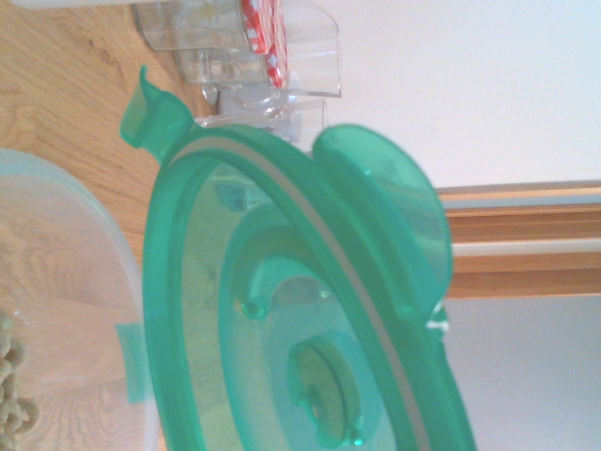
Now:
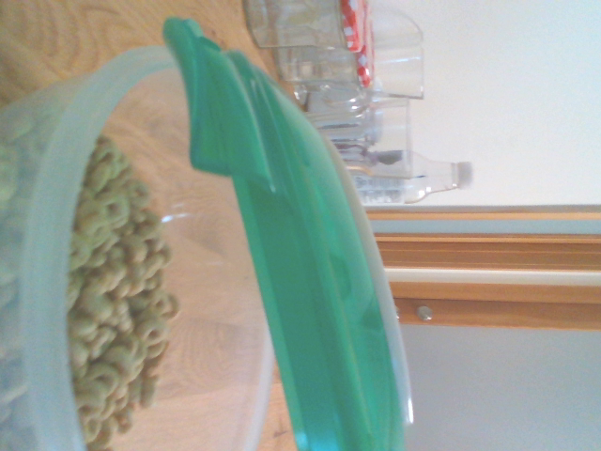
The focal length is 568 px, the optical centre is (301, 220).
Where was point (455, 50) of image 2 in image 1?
[374, 39]
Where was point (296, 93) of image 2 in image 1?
[204, 92]
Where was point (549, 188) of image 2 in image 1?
[472, 174]
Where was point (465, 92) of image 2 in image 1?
[386, 82]
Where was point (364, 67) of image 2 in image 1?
[275, 67]
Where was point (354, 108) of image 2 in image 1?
[268, 111]
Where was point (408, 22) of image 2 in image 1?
[322, 14]
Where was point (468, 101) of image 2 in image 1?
[389, 91]
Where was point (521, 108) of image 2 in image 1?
[442, 97]
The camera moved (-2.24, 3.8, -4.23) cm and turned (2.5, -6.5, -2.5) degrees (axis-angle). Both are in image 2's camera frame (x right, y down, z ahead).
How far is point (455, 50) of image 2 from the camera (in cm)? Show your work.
Same point in image 1: (374, 39)
Lens distortion: small
With the camera's turn undone = (374, 39) rotated by (-2.5, 6.5, 2.5) degrees = (447, 67)
Shift in y = 67 - 50 = 17 px
Pixels from centre = 67 - 220 = -153 px
Depth = (focal length * move down - pixels from centre * move ahead) / shift = (568 * 3.8 - (-153) * (-4.23)) / 17 = (2158.4 - 647.19) / 17 = 1511.21 / 17 = 88.9 cm
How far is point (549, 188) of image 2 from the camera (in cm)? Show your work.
Same point in image 1: (472, 174)
Lens distortion: small
With the camera's turn undone = (472, 174) rotated by (-2.5, 6.5, 2.5) degrees = (546, 207)
Shift in y = 207 - 188 = 19 px
Pixels from centre = 207 - 220 = -13 px
Depth = (focal length * move down - pixels from centre * move ahead) / shift = (568 * 3.8 - (-13) * (-4.23)) / 19 = (2158.4 - 54.99) / 19 = 2103.41 / 19 = 110.7 cm
